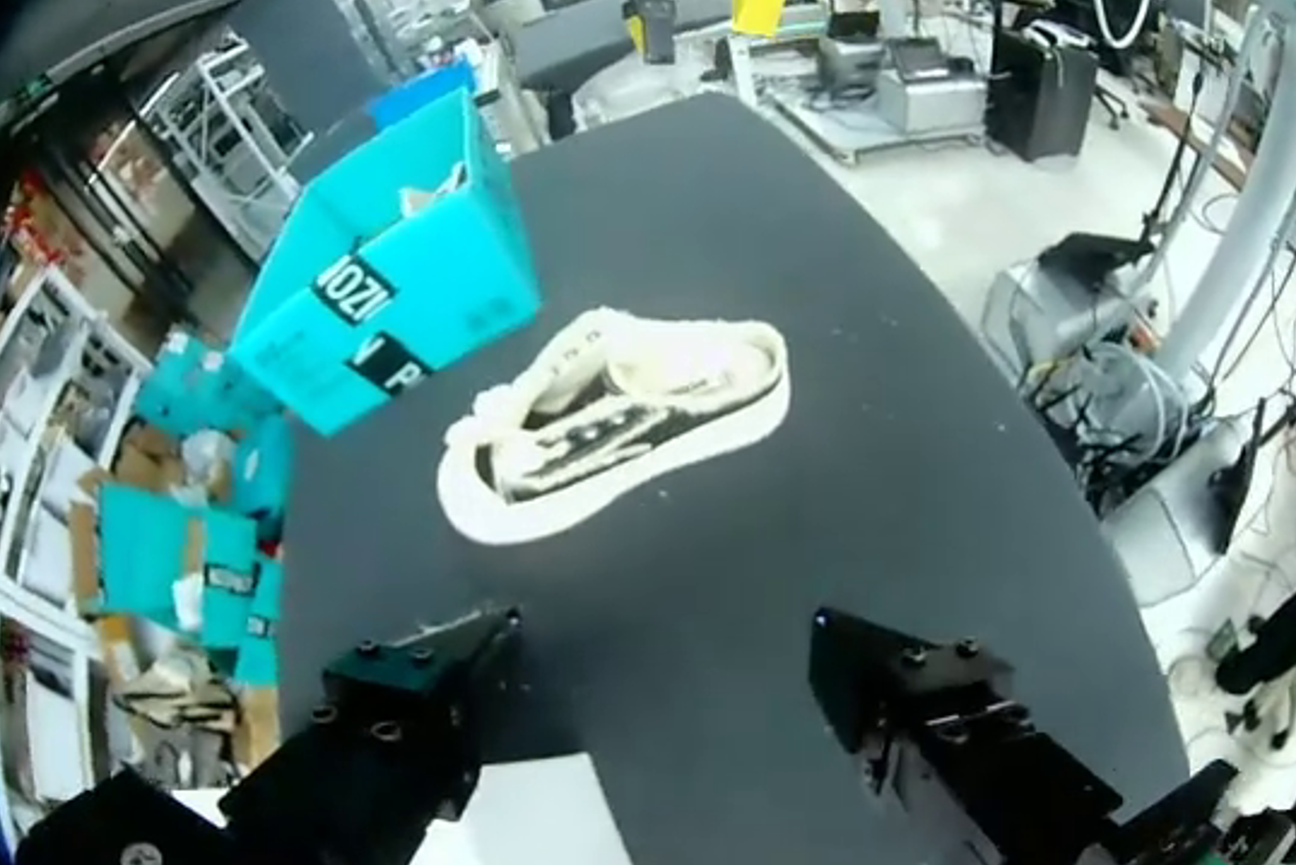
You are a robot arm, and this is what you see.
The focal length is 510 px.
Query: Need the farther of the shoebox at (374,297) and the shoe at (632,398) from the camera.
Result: The shoebox
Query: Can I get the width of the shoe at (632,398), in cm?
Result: 11.4 cm
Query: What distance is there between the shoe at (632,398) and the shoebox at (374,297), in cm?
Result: 27.2 cm
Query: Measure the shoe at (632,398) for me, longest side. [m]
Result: 0.257 m
